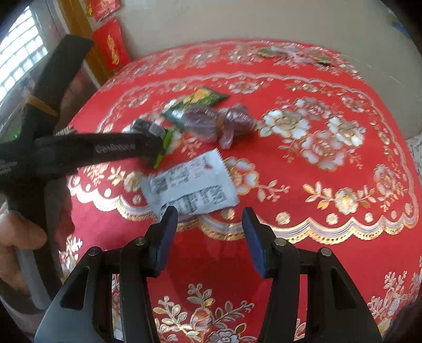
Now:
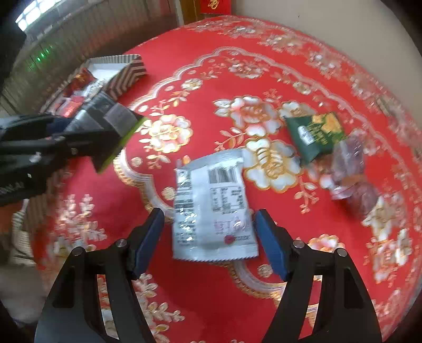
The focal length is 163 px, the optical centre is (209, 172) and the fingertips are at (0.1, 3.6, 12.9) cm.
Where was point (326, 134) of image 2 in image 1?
[195, 103]
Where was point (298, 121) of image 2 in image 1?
[172, 109]
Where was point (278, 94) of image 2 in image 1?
[161, 101]
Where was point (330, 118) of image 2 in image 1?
[198, 92]
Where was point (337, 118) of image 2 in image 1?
[209, 88]
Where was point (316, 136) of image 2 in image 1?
[186, 109]
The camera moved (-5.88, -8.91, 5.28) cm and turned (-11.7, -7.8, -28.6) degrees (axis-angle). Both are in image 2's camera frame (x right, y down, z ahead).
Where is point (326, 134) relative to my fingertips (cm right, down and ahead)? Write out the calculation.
Match in image 1: (195, 103)
Lens distortion: noticeable, but triangulation still works here
Corrected for the turn = (195, 103) rotated by (11.7, 7.8, 28.6) degrees = (264, 67)
Parallax in y = 67 − 134 = -67 px
Pixels from centre = 67 − 172 = -105 px
Depth = (focal length × move down − pixels from centre × move ahead) ÷ parallax = (163 × (-8.91) − (-105) × 5.28) ÷ (-67) = (-1452.33 − (-554.4)) ÷ (-67) = -897.93 ÷ (-67) = 13.4 cm
Right of the camera ≈ 12.2 cm
Down from the camera ≈ -4.0 cm
From the fingertips = (right, down, depth) − fingertips = (12.2, -4.0, 13.4) − (0.1, 3.6, 12.9) = (12.1, -7.6, 0.5) cm
Between the fingers? no
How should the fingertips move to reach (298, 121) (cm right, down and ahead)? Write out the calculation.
Match in image 1: (172, 109)
Lens distortion: too large to triangulate
Depth by eye ≈ 14.7 cm
Right of the camera ≈ 9.5 cm
Down from the camera ≈ -5.4 cm
From the fingertips = (right, down, depth) − fingertips = (9.5, -5.4, 14.7) − (0.1, 3.6, 12.9) = (9.4, -9.0, 1.8) cm
Between the fingers? no
